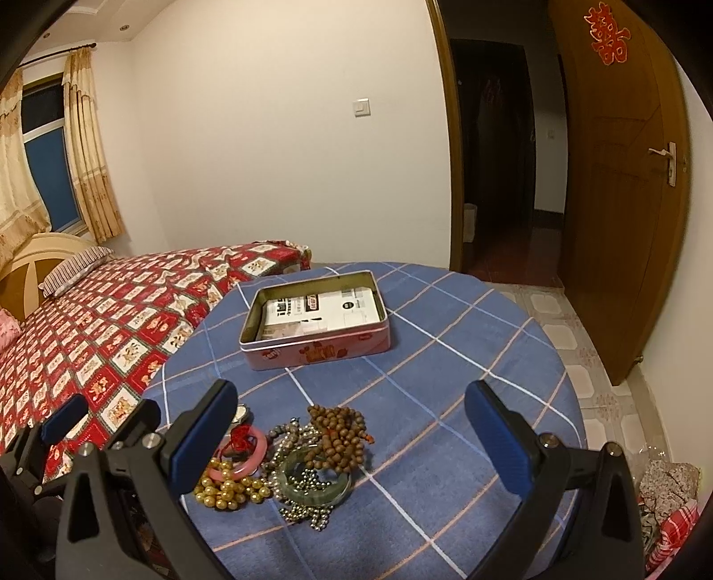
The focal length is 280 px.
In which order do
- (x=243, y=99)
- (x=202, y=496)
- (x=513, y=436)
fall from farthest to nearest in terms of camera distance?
1. (x=243, y=99)
2. (x=202, y=496)
3. (x=513, y=436)

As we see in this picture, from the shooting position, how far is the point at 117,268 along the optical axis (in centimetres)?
103.8

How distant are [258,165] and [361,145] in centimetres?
67.7

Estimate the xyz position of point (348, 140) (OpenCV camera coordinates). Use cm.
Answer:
(0.2, -89.6, 130.1)

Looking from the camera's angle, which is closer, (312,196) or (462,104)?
(312,196)

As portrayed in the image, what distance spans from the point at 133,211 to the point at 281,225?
1497 mm

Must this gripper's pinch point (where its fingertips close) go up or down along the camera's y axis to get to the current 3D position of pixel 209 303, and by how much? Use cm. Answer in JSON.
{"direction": "up", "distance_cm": 3.9}

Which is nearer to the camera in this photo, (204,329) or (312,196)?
(204,329)

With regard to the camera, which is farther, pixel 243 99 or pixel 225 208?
pixel 225 208

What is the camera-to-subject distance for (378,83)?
107.1 cm

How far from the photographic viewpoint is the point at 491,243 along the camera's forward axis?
206.1cm

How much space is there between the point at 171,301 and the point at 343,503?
581 mm

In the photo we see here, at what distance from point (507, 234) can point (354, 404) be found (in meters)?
2.577

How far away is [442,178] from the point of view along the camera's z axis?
1.281 metres

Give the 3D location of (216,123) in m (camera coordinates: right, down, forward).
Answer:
(-0.899, -1.233, 1.397)

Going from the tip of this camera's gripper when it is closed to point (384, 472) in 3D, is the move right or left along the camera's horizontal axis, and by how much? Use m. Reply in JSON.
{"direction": "right", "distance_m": 0.033}

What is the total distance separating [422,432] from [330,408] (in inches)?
4.17

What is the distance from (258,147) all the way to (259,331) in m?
1.512

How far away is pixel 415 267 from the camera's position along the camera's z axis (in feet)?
1.713

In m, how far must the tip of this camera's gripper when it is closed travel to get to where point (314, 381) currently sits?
0.214

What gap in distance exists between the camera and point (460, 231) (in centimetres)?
142.6

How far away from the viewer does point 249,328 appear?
383 millimetres

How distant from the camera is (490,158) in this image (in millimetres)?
2330

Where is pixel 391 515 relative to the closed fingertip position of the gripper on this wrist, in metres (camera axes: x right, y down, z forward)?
(0.035, 0.139, 0.047)

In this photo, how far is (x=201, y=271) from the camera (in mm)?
676

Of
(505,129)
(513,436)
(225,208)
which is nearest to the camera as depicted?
(513,436)

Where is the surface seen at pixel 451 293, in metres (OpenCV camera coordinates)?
(0.173, -0.019, 0.434)
